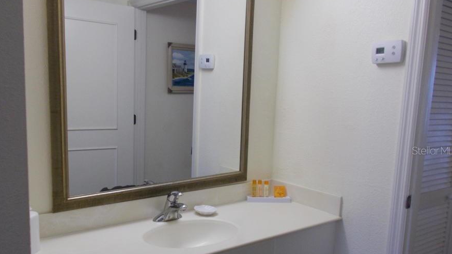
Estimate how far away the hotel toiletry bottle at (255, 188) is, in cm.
238.4
